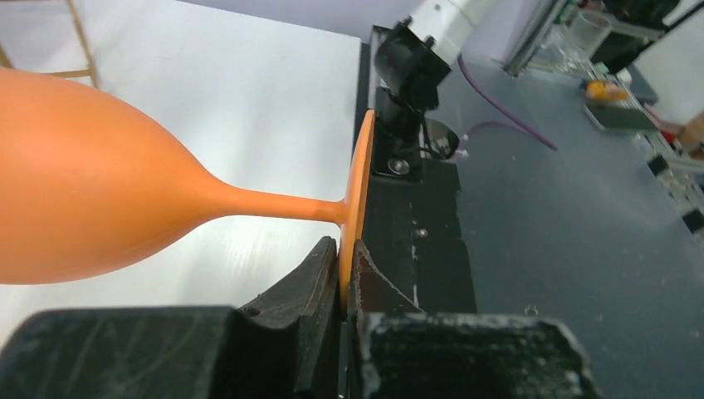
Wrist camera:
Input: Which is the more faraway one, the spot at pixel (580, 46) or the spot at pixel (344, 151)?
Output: The spot at pixel (580, 46)
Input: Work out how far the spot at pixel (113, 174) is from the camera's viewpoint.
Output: 0.113 m
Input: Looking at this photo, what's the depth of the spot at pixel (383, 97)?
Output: 0.576 m
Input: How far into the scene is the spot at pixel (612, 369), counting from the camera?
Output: 0.385 m
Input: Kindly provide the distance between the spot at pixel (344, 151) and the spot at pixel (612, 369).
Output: 0.406 m
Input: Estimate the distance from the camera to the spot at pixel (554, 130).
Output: 0.645 m
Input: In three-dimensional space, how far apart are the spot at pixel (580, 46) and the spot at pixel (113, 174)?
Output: 0.923 m
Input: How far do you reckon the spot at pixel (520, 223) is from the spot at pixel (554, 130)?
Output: 0.261 m
